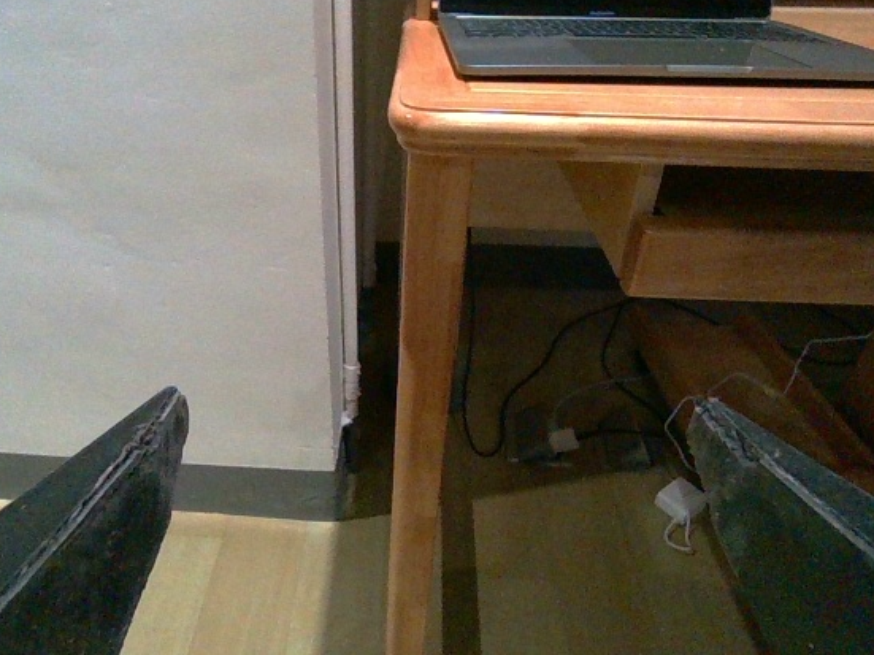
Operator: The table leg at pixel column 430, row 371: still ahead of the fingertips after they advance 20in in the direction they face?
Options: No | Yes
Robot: No
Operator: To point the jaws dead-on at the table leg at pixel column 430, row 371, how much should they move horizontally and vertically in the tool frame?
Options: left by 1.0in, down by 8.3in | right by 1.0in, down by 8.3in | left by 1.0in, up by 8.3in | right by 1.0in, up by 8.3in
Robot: right by 1.0in, down by 8.3in
